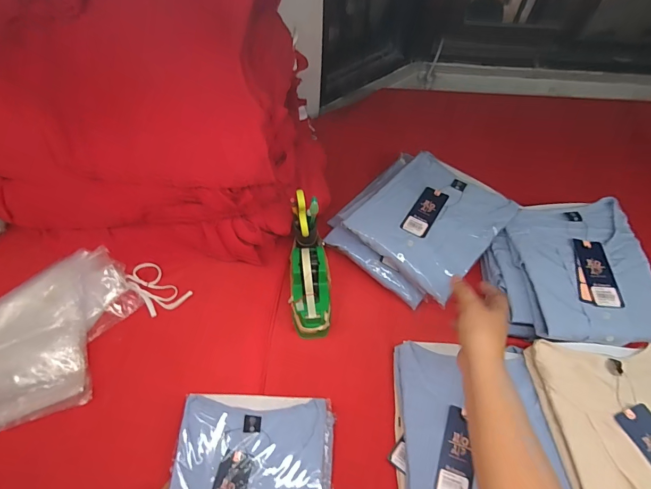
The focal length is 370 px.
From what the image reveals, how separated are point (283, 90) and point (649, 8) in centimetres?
115.4

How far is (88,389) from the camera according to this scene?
0.573m

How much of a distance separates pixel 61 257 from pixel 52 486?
402 millimetres

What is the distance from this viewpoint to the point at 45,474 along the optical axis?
1.738 ft

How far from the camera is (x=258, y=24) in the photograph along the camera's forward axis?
0.606 meters

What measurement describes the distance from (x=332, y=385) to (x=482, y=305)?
0.907 ft

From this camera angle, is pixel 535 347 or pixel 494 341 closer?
pixel 494 341

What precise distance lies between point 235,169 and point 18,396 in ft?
1.639

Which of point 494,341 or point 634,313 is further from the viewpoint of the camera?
point 634,313

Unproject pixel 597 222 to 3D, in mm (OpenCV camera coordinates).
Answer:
(481, -36, 680)

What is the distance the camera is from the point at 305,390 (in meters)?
0.605

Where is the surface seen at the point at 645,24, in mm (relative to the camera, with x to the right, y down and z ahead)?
(906, -621, 1119)

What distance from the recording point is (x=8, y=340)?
1.927 ft

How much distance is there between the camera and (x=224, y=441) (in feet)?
1.657

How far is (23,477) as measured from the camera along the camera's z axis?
52.1cm

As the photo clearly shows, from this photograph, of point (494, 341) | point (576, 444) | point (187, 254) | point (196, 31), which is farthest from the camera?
point (187, 254)

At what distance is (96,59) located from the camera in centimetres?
59.3

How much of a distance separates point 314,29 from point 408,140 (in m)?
0.338

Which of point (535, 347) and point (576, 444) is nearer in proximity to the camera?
point (576, 444)

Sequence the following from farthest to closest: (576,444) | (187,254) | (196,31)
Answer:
1. (187,254)
2. (196,31)
3. (576,444)

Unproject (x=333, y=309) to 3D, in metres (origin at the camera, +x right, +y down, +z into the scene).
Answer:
(0.014, 0.119, 0.664)

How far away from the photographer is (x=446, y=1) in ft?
3.745

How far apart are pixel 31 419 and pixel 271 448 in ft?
1.269
